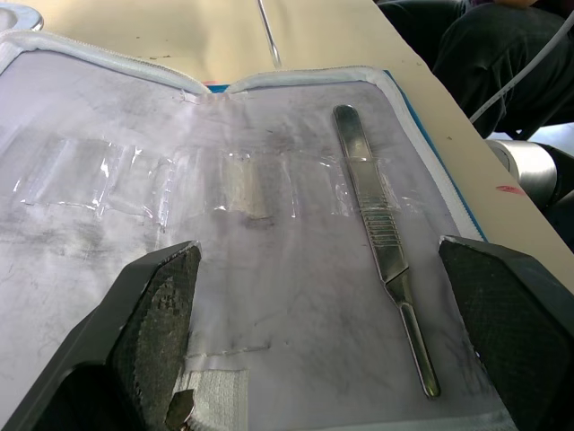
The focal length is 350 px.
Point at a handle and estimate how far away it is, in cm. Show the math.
Position in the image: (427, 376)
Edges: (403, 303), (434, 397)
Span in pixels = √((434 - 403)² + (397 - 303)²) = 99 px
Real span ≈ 2.3 cm
Depth = focal length × real span / span in pixels = 350 × 2.3 / 99 = 8.1 cm
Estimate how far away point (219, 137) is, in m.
0.137
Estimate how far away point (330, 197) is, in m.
0.116
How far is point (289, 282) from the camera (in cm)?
9.8
